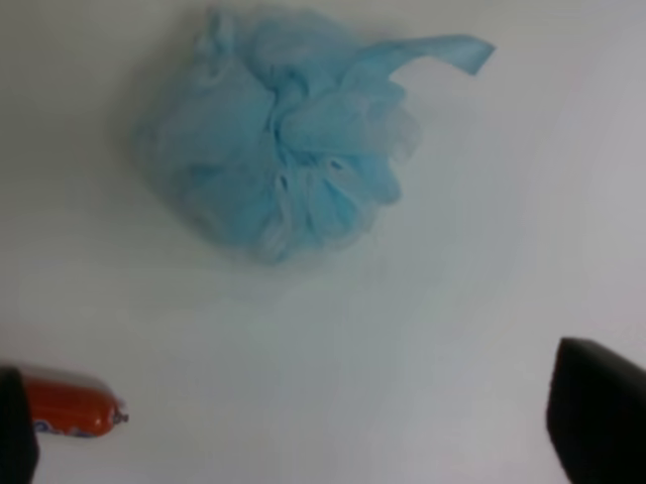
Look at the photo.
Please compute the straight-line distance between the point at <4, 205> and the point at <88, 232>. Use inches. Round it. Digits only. 2
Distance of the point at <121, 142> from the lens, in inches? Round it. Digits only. 15
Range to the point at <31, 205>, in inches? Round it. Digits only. 15
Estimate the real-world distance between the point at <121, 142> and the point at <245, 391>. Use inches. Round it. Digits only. 7
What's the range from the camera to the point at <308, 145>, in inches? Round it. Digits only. 12
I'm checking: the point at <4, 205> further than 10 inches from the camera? Yes.
